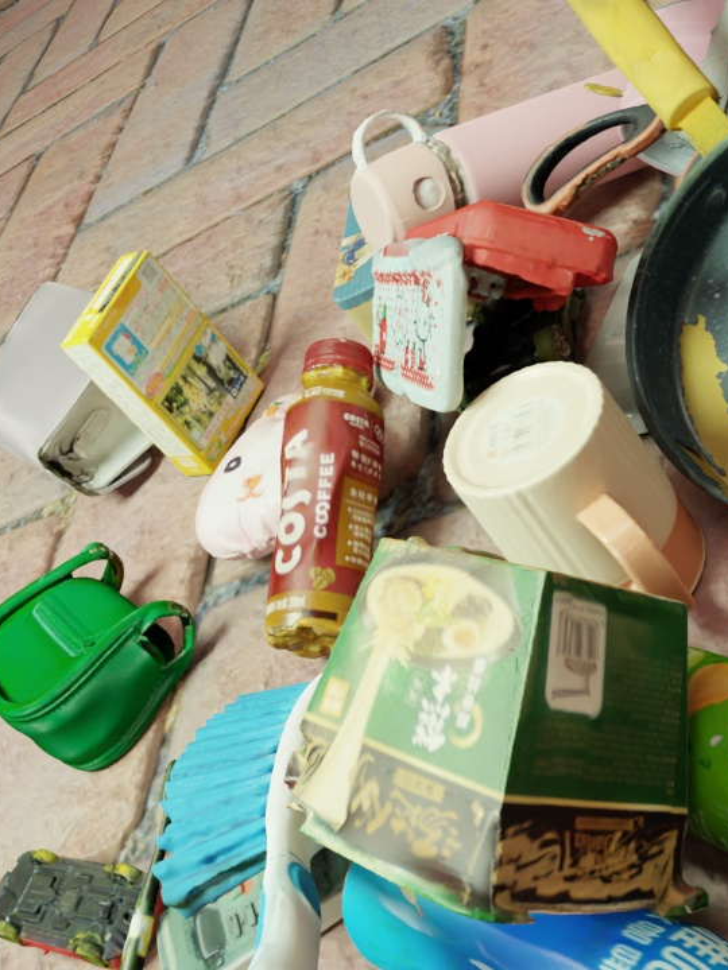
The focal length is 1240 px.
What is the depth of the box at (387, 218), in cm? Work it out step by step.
Edges: (396, 112), (367, 341)
True size ~ 16.1 cm
Size in pixels = sqrt((396 - 367)**2 + (341 - 112)**2) = 231 px
Distance = focal length * true size / size in pixels = 1240 * 16.1 / 231 = 86.4 cm
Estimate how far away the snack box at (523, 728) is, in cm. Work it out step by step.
Edges: (301, 728), (687, 728)
True size ~ 13.2 cm
Size in pixels = 687 - 301 = 386 px
Distance = focal length * true size / size in pixels = 1240 * 13.2 / 386 = 42.4 cm
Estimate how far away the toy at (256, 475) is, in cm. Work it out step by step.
Edges: (274, 398), (237, 560)
True size ~ 10.4 cm
Size in pixels = sqrt((274 - 237)**2 + (560 - 398)**2) = 166 px
Distance = focal length * true size / size in pixels = 1240 * 10.4 / 166 = 77.7 cm
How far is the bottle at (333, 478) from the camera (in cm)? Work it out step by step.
Edges: (343, 338), (313, 658)
True size ~ 17.6 cm
Size in pixels = sqrt((343 - 313)**2 + (658 - 338)**2) = 321 px
Distance = focal length * true size / size in pixels = 1240 * 17.6 / 321 = 68.0 cm
